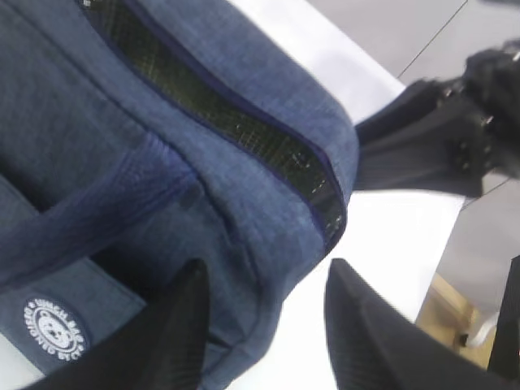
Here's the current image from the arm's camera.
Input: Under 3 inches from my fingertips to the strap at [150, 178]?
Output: Yes
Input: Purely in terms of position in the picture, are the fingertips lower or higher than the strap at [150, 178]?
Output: Lower
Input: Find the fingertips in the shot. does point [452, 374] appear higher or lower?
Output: Lower
